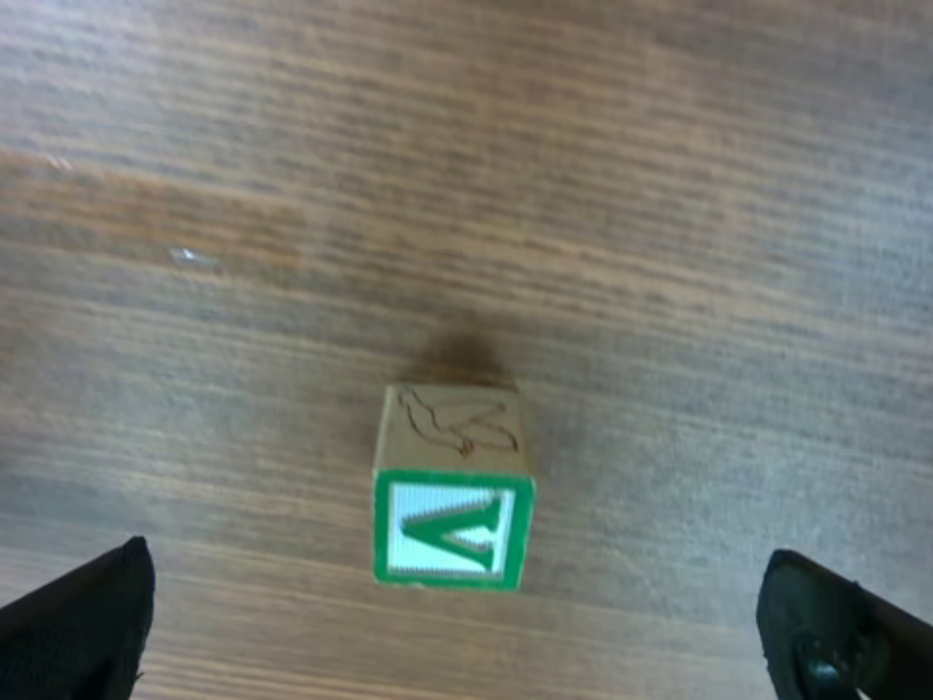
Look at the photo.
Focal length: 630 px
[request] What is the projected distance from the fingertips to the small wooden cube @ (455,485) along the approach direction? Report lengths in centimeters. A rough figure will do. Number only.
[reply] 2
